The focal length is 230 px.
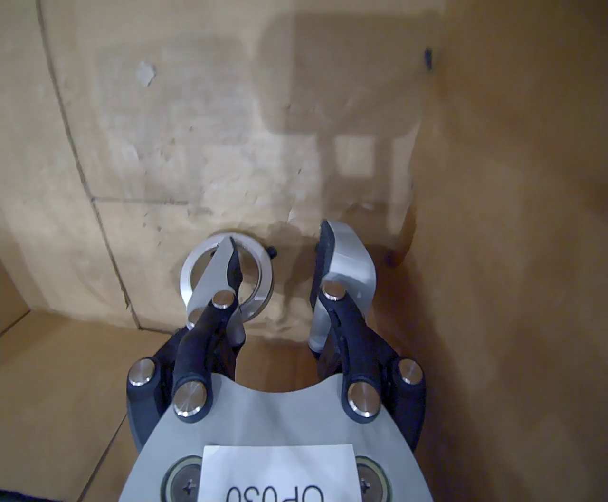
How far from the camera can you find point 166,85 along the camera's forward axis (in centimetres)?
37.8

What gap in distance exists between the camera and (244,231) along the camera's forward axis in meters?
0.501

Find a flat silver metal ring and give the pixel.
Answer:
(260, 279)
